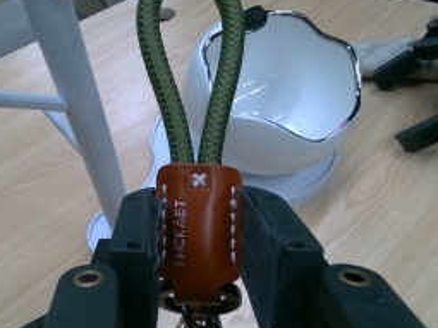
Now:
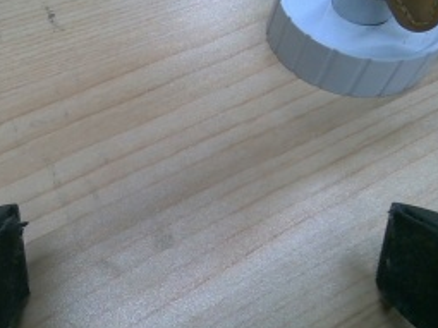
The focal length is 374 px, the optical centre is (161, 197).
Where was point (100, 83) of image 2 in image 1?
[15, 299]
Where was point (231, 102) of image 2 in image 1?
hidden
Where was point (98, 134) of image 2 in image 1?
[18, 326]
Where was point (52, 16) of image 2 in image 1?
out of view
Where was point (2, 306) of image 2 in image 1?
on the gripper
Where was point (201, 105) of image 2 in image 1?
hidden
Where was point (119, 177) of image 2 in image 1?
out of view
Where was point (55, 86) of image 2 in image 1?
out of view
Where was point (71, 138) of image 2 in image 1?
out of view
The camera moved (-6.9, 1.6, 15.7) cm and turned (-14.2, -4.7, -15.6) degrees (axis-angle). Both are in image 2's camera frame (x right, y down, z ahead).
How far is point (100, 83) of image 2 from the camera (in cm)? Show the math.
Match in image 1: (15, 299)
Lens distortion: small
Corrected for the turn = (15, 299) rotated by (14.2, 4.7, 15.6) degrees = (43, 167)
Disparity in y = 167 - 83 = 84 px
Pixels from centre = 167 - 197 = -30 px
Depth = (focal length * move down - pixels from centre * move ahead) / disparity = (374 * 1.6 - (-30) * 15.7) / 84 = (598.4 - (-471)) / 84 = 1069.4 / 84 = 12.7 cm
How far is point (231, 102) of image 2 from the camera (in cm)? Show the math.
Match in image 1: hidden, so can't triangulate
Depth ~ 12.4 cm
